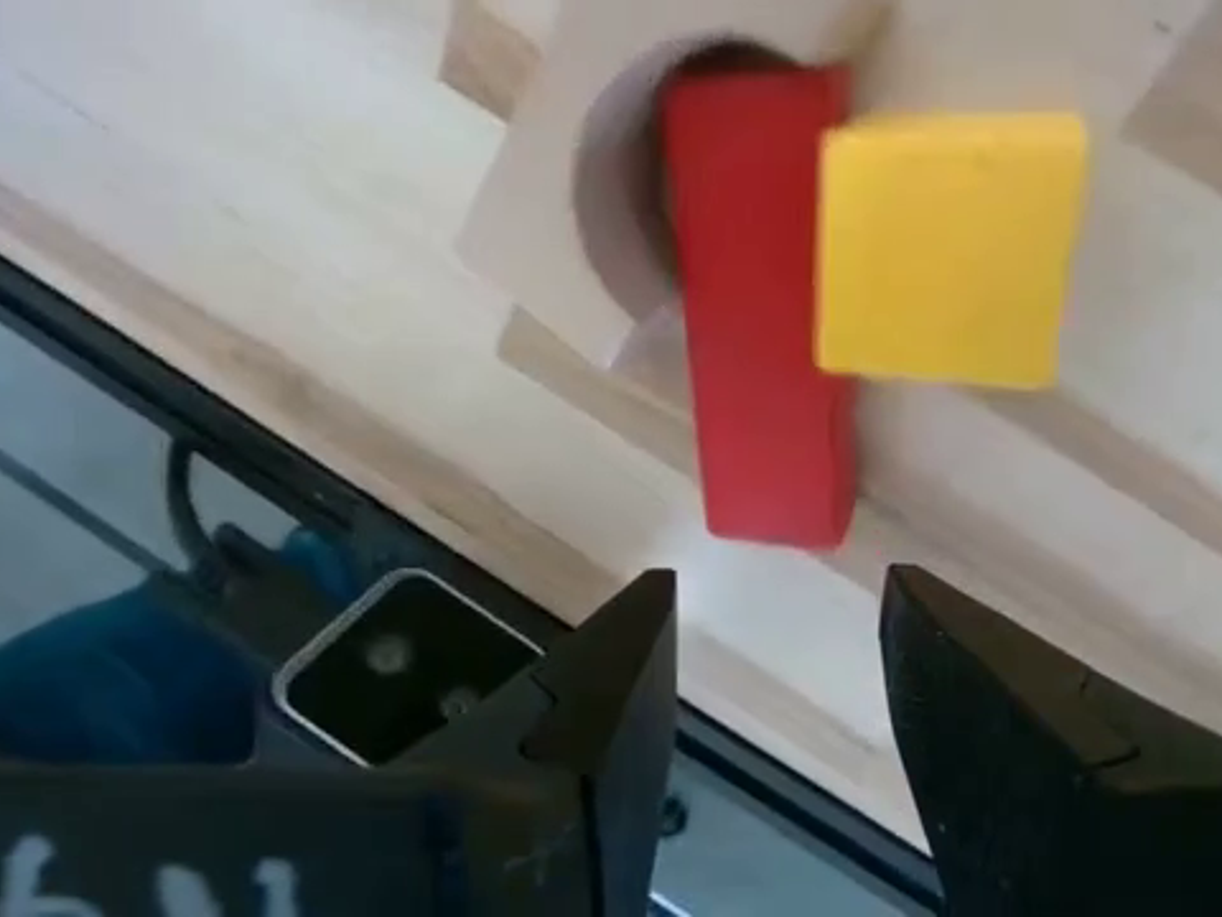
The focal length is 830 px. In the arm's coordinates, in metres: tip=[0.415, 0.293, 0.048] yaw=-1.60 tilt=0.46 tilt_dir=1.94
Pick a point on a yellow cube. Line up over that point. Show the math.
Yellow cube: at (950, 205)
Spot straight below the gripper: (861, 468)
Error right in the image ~ 0.011 m
Error up in the image ~ 0.049 m
Image right, in the arm's axes = (cos(yaw), sin(yaw)) = (cos(-1.60), sin(-1.60)) = (-0.029, -1.000)
Image up, in the arm's axes = (-sin(yaw), cos(yaw)) = (1.000, -0.029)
Move = error right * image right + error up * image up = 0.011 * (-0.029, -1.000) + 0.049 * (1.000, -0.029) = (0.049, -0.012) m
New position = tip + move = (0.415, 0.293) + (0.049, -0.012) = (0.464, 0.281) m
Distance to move = sqrt(0.049**2 + (-0.012)**2) = 0.050 m
Lined up already (within 0.02 m)? 0.050 >= 0.02, so no
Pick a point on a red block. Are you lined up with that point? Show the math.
Red block: at (747, 118)
Spot straight below the gripper: (861, 468)
Error right in the image ~ -0.017 m
Error up in the image ~ 0.056 m
Image right, in the arm's axes = (cos(yaw), sin(yaw)) = (cos(-1.60), sin(-1.60)) = (-0.029, -1.000)
Image up, in the arm's axes = (-sin(yaw), cos(yaw)) = (1.000, -0.029)
Move = error right * image right + error up * image up = -0.017 * (-0.029, -1.000) + 0.056 * (1.000, -0.029) = (0.056, 0.015) m
New position = tip + move = (0.415, 0.293) + (0.056, 0.015) = (0.471, 0.308) m
Distance to move = sqrt(0.056**2 + 0.015**2) = 0.058 m
Lined up (within 0.02 m)? 0.058 >= 0.02, so no
